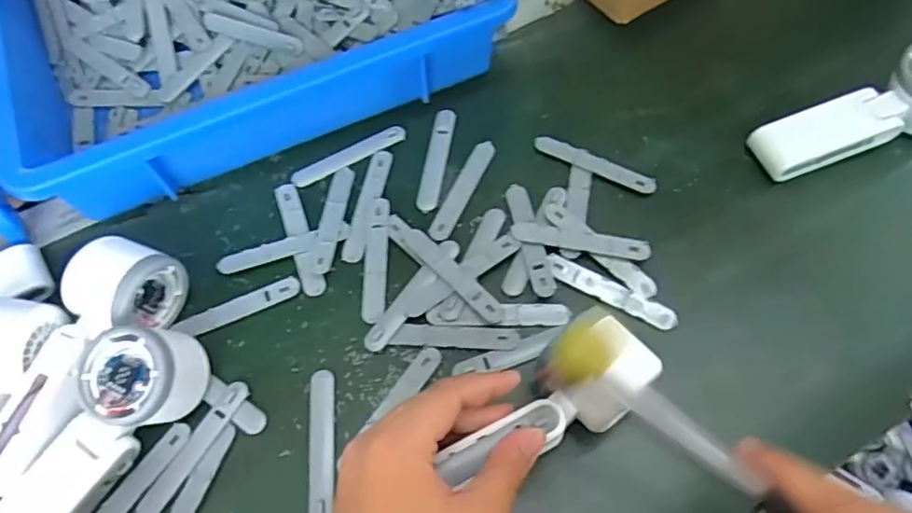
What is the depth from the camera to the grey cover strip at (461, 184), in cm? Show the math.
Edge pixels: (488, 141), (434, 240)
Real span across the view ≈ 8.5 cm
Span in pixels = √((488 - 434)² + (240 - 141)²) = 113 px
Focal length ≈ 630 px
Depth = focal length · real span / span in pixels = 630 · 8.5 / 113 = 47.4 cm
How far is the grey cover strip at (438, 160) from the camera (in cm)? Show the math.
Edge pixels: (447, 109), (424, 212)
Real span across the view ≈ 8.3 cm
Span in pixels = √((447 - 424)² + (212 - 109)²) = 106 px
Depth = focal length · real span / span in pixels = 630 · 8.3 / 106 = 49.3 cm
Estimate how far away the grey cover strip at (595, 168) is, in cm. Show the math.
Edge pixels: (535, 140), (656, 189)
Real span across the view ≈ 9.9 cm
Span in pixels = √((656 - 535)² + (189 - 140)²) = 131 px
Depth = focal length · real span / span in pixels = 630 · 9.9 / 131 = 47.6 cm
